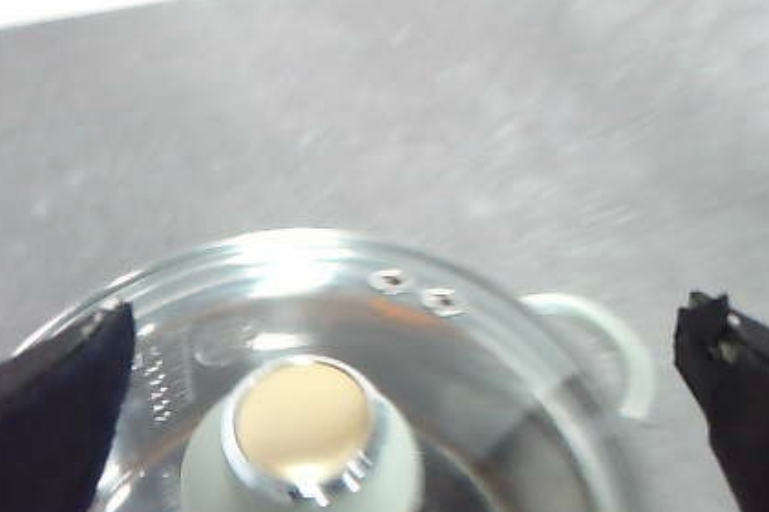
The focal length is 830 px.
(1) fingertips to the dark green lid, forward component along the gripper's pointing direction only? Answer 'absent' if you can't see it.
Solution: absent
(2) Say whether the knob at (300, 470) is less than 16 centimeters from the pincer tips. Write 1 for yes and 0 for no. Answer 'absent' if you can't see it.
Solution: 1
(3) How far up or down in the gripper frame must the TCP shift to be aligned with the lid at (452, 430)? Answer 'absent' if you can't see it.
Solution: I'd say 16.8 centimeters down.
